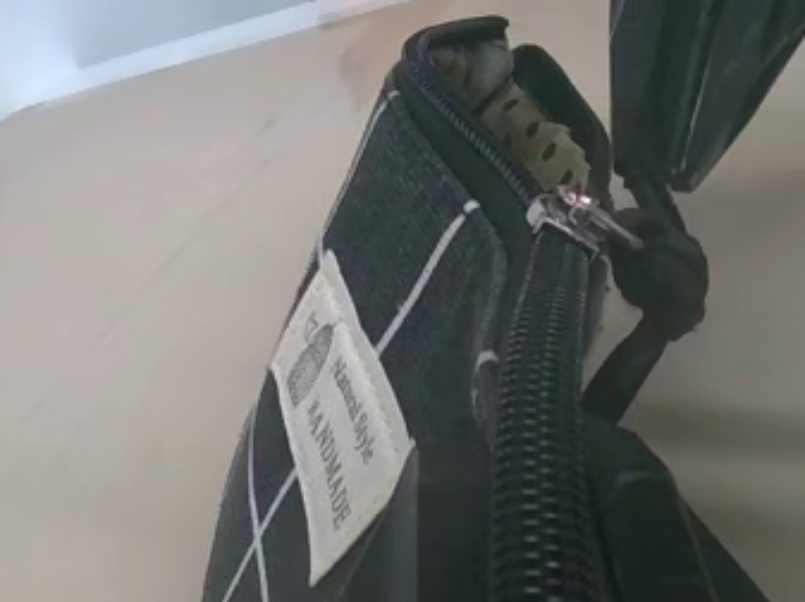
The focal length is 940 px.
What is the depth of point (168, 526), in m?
0.238
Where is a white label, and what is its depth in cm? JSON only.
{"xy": [349, 445], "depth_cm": 12.9}
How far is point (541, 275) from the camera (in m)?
0.097
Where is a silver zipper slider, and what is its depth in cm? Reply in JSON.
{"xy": [562, 209], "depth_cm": 10.6}
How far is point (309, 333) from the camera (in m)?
0.155
